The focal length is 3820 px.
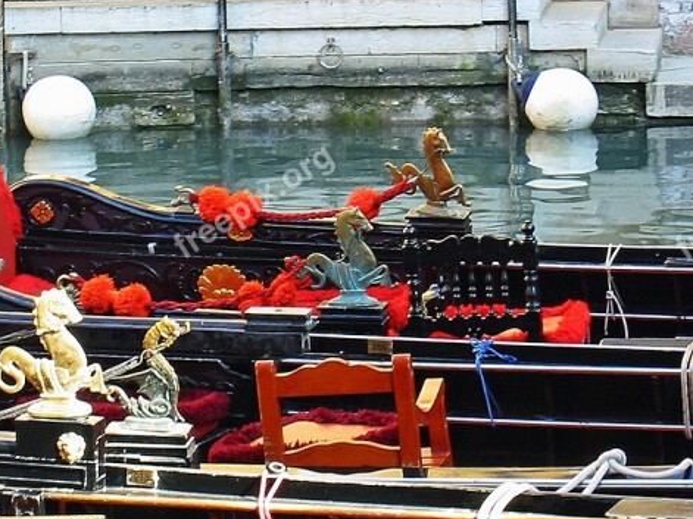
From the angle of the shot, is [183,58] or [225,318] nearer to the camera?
[225,318]

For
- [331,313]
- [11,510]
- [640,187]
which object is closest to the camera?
[11,510]

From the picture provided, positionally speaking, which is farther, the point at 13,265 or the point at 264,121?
the point at 264,121

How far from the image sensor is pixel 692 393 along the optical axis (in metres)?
8.19

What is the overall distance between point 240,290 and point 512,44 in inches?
367

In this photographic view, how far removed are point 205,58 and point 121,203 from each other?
9.26 m

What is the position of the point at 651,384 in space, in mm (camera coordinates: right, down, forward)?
(660, 271, 8301)

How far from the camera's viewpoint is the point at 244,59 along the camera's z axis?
19702mm

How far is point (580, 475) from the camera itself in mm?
6779

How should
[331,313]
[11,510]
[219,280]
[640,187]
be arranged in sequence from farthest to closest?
1. [640,187]
2. [219,280]
3. [331,313]
4. [11,510]

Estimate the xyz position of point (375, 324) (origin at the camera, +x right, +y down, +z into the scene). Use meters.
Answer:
(0.07, 0.15, 8.62)

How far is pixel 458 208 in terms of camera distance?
33.8 ft

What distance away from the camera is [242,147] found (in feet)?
62.5

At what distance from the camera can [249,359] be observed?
8.18m

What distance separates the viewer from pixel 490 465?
8505 mm

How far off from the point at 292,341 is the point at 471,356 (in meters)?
0.49

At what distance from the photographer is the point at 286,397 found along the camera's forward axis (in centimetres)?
798

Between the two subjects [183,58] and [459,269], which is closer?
[459,269]

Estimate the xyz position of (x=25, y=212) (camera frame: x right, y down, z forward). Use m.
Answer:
(-0.88, -0.13, 10.51)

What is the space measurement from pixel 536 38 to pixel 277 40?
134cm

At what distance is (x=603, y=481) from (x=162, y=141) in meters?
12.6

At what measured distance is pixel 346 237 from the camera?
354 inches

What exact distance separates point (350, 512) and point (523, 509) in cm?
30
